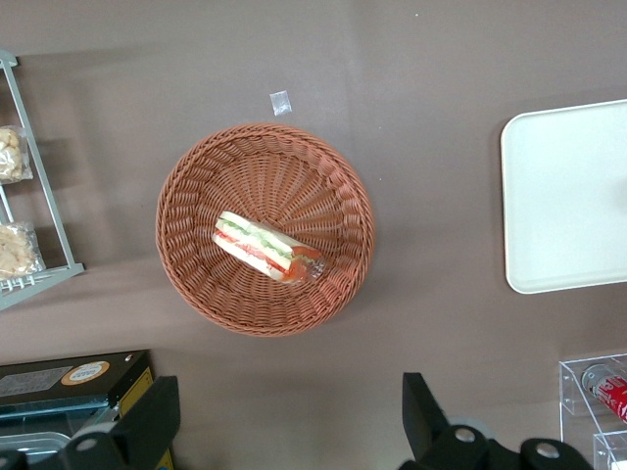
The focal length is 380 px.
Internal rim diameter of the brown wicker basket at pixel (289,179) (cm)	27.4
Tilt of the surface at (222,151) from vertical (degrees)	28
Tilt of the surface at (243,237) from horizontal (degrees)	42
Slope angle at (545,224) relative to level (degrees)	0
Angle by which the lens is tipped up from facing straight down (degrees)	11
